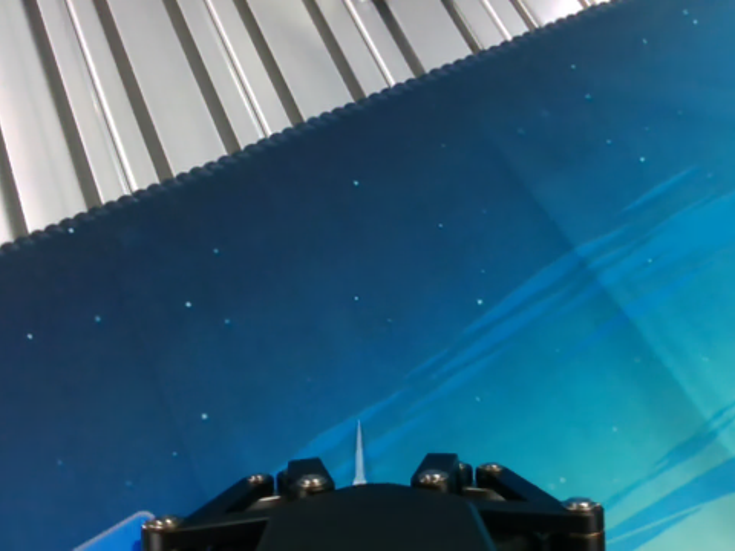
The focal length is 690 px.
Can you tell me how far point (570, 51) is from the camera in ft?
1.394

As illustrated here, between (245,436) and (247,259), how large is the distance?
0.094 meters

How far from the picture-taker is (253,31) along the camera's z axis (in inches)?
17.07

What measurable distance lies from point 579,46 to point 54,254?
12.88 inches

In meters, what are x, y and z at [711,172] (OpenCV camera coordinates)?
(0.193, -0.058, 0.388)

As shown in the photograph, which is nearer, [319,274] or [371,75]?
[319,274]

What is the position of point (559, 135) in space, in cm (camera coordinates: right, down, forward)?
(11.1, -8.1, 39.9)

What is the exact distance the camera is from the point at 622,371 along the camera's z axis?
33.9 centimetres

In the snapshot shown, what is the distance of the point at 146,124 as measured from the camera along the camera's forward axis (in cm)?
40.3

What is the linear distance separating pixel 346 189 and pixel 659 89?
19.8cm

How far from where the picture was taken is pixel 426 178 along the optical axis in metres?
0.387

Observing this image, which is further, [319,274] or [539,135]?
[539,135]

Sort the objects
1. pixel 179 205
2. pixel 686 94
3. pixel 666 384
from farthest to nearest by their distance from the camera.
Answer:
1. pixel 686 94
2. pixel 179 205
3. pixel 666 384

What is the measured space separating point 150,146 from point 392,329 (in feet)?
0.577

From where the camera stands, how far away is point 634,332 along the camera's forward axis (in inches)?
13.69

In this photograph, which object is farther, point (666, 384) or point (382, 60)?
point (382, 60)

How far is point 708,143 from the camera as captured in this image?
1.303ft

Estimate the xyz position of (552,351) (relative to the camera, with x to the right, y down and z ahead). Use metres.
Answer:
(0.092, 0.038, 0.343)

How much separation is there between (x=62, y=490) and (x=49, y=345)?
72 mm

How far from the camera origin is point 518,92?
412 mm

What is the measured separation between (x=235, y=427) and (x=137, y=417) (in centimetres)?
4.7

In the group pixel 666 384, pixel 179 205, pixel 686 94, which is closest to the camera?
pixel 666 384

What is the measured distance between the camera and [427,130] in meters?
0.401
